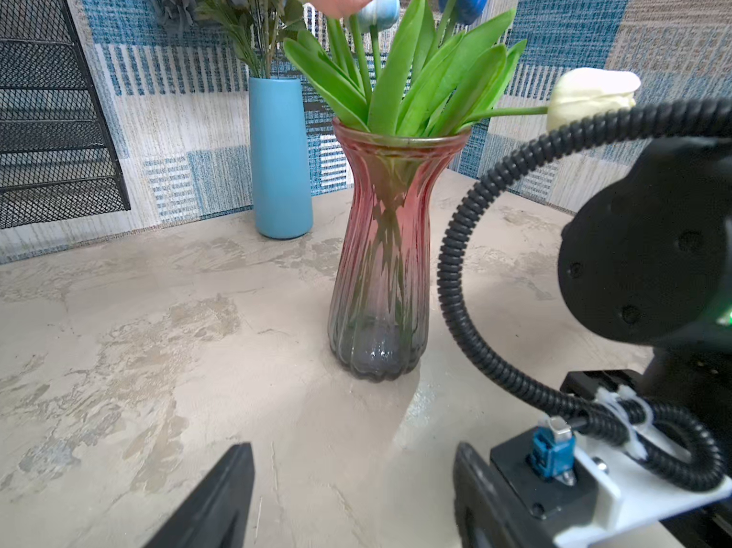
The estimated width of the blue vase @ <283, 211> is 83 millimeters.
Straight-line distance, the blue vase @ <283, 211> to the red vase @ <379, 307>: 294 millimeters.
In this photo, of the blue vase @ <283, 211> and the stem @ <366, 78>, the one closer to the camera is the stem.
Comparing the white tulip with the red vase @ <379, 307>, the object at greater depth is the red vase.
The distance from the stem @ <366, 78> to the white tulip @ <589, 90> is 125 millimeters.
